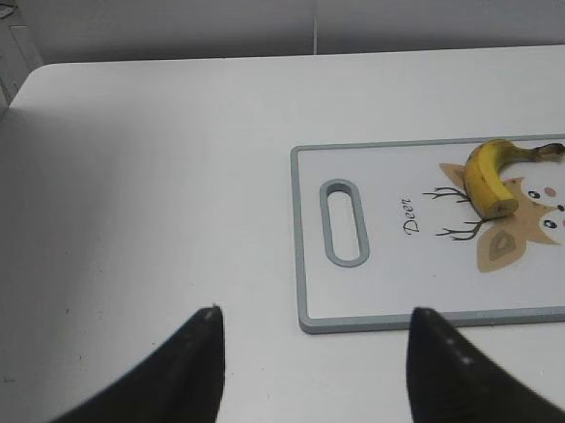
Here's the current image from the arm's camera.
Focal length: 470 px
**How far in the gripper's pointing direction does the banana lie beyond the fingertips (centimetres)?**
31.4 centimetres more.

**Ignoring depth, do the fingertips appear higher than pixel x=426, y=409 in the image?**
Yes.

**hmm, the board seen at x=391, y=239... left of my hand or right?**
Confirmed: right.

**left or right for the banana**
My answer: right.

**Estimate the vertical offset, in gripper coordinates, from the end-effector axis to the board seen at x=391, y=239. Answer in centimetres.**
Go 10.3 centimetres down.

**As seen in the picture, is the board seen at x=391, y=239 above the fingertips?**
Yes.

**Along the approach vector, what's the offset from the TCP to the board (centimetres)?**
30.7 centimetres along the approach axis.

